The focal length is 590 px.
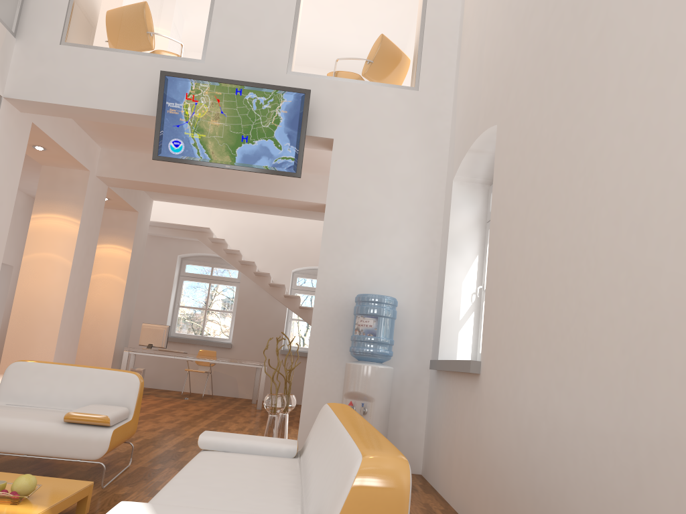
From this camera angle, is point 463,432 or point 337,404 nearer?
point 337,404

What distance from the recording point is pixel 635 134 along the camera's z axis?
2178mm

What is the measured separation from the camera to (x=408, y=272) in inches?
218

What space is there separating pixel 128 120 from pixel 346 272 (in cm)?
263

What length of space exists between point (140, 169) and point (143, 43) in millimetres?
2566

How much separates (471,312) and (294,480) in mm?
2977

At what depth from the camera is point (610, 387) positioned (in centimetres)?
214

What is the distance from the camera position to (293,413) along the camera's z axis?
9486 millimetres

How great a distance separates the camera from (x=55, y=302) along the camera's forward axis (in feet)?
24.7

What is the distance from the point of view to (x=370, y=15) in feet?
19.6

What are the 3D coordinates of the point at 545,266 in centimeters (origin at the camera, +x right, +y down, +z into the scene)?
(99, 4, 290)

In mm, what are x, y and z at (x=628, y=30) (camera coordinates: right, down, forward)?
(1119, -888, 2326)

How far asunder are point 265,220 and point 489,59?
8.02 m

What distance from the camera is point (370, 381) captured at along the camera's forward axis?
4.89m

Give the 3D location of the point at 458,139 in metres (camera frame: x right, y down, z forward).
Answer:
(1.04, -1.06, 5.36)

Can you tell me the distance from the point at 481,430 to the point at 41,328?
6.00 meters

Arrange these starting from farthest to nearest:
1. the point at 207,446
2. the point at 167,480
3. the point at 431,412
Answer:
the point at 431,412
the point at 167,480
the point at 207,446

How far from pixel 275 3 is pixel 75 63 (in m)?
2.02

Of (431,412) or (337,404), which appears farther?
(431,412)

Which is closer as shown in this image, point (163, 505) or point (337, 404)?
point (163, 505)

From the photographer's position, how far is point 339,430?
2.25 meters

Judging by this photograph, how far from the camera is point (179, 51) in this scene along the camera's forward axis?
19.1 ft

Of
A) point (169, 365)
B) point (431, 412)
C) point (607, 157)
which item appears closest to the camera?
point (607, 157)
